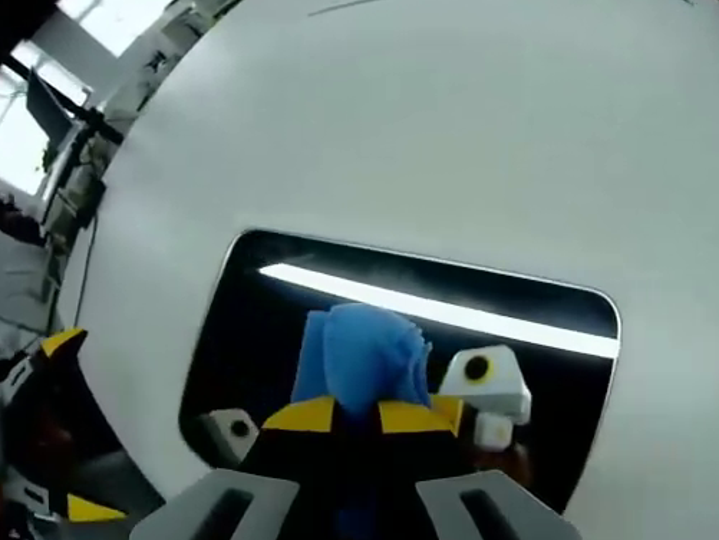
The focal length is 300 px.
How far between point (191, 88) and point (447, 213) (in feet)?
1.59

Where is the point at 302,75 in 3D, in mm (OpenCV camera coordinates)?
(-55, -193, 252)

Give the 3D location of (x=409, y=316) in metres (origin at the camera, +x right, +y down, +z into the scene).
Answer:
(0.023, 0.022, 0.138)

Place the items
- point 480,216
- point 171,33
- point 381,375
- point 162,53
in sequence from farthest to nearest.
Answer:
point 162,53 → point 171,33 → point 480,216 → point 381,375

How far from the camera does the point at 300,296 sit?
164 mm

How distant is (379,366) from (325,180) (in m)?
0.13

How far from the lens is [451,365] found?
124mm

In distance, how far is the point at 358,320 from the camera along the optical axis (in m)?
0.12

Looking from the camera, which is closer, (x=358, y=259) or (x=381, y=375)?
(x=381, y=375)

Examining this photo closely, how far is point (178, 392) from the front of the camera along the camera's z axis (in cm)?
18.4

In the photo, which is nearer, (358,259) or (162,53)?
(358,259)

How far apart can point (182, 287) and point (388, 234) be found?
17.0 centimetres

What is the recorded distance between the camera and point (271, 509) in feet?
0.15

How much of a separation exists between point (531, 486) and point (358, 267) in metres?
0.14

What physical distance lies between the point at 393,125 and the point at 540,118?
98 mm

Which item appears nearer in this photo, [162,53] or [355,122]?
[355,122]

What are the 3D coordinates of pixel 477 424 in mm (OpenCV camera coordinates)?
(51, 66, 111)

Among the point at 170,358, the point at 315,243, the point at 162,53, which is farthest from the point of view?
the point at 162,53

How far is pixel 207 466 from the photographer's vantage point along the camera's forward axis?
15.5 cm

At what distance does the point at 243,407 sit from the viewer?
0.15 meters

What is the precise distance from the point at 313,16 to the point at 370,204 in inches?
13.83

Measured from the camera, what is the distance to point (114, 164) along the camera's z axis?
1.471ft

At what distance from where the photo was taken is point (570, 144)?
0.443ft
